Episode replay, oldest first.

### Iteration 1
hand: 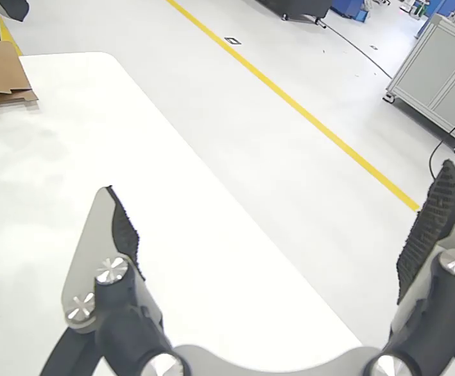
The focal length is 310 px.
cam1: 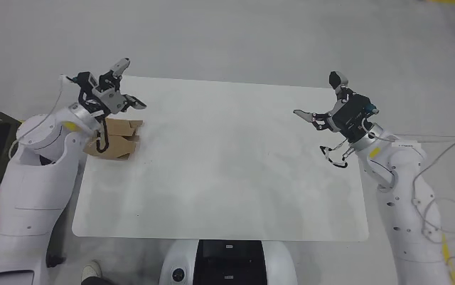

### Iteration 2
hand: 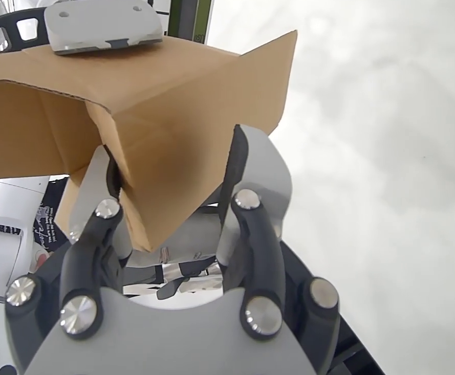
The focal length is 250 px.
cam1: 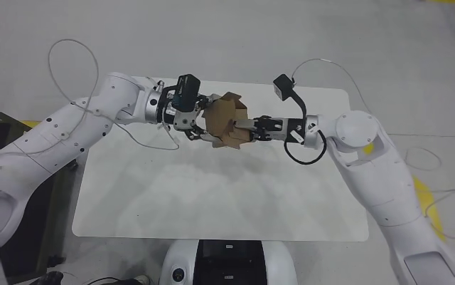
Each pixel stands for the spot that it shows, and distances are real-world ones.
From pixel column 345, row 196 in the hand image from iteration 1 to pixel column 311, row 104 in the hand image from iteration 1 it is 0.92 m.
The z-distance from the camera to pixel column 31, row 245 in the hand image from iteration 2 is 0.44 m.
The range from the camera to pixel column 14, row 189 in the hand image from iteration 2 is 0.45 m.
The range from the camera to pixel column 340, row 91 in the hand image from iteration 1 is 2.57 m.
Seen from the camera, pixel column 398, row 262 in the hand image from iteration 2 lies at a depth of 0.33 m.
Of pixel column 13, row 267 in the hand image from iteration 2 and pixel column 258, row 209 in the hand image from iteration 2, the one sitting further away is pixel column 13, row 267 in the hand image from iteration 2.
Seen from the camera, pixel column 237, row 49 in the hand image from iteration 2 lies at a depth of 0.49 m.
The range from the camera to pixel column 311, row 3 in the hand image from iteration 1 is 3.53 m.
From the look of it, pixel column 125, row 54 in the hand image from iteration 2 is 0.12 m from the camera.
